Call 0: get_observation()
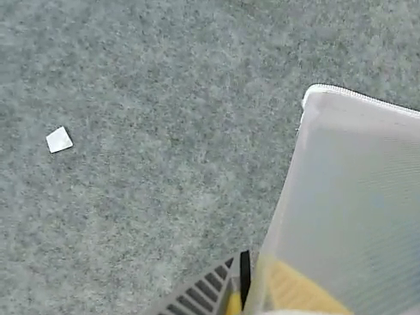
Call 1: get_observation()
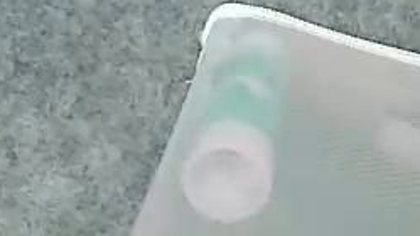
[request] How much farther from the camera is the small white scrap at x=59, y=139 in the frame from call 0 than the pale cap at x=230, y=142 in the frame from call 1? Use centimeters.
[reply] 5.1
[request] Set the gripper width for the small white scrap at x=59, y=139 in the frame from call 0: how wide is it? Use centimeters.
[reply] 1.5
